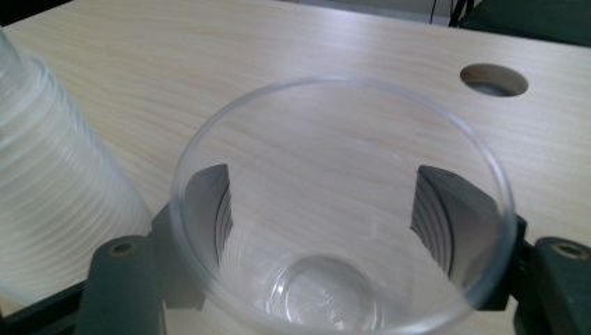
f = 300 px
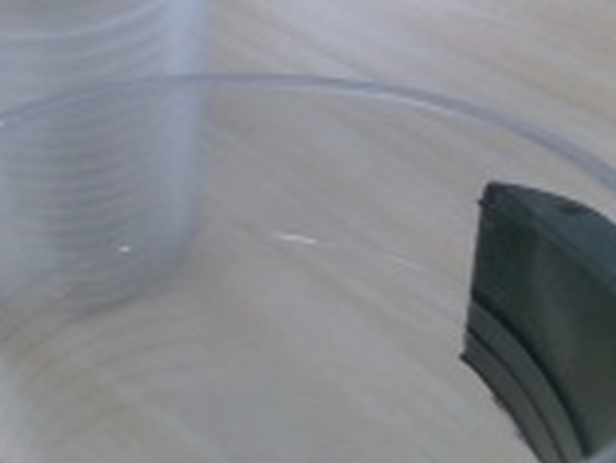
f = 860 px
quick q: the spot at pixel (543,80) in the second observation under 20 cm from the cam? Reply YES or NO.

NO

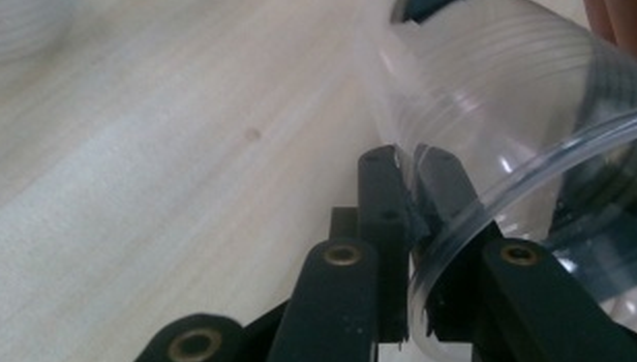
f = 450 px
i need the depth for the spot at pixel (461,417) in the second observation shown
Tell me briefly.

Roughly 21.5 cm from the viewpoint.

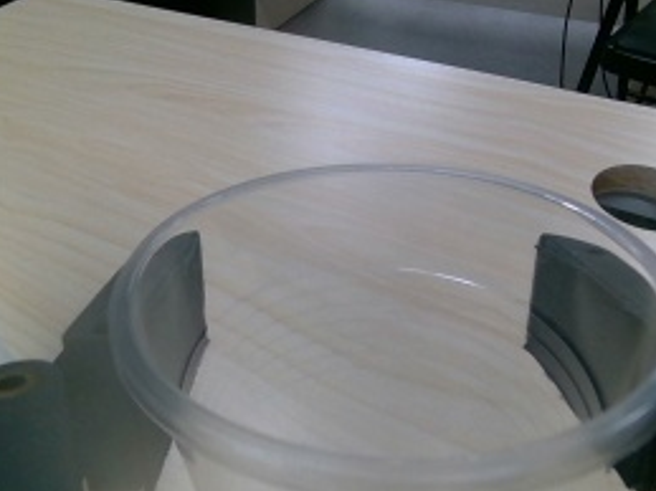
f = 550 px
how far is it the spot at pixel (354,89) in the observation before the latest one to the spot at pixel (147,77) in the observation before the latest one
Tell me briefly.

My estimate is 9.2 cm.

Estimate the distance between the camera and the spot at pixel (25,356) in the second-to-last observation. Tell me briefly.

13.2 cm, roughly.

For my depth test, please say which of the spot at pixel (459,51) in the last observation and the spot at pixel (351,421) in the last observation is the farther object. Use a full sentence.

It would be the spot at pixel (459,51) in the last observation.

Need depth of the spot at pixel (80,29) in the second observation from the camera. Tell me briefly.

I'd estimate 15.7 cm.

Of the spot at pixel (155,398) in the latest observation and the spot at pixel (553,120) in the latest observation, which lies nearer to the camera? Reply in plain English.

The spot at pixel (155,398) in the latest observation, by the look of it.

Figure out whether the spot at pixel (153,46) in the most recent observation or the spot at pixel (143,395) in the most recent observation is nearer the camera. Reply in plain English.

Closer: the spot at pixel (143,395) in the most recent observation

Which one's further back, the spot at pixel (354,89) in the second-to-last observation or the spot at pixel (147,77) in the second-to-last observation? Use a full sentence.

My answer is the spot at pixel (354,89) in the second-to-last observation.

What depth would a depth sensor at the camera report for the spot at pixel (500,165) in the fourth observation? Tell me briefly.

Looks like 29.2 cm.

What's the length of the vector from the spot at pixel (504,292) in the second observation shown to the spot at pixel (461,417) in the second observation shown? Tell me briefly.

Estimated: 10.2 cm.

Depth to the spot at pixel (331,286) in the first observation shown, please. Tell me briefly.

Roughly 12.5 cm from the viewpoint.

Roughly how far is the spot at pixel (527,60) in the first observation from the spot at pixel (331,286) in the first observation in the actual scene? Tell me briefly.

Close to 27.1 cm.

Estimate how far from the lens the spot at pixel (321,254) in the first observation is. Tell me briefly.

Around 14.3 cm.

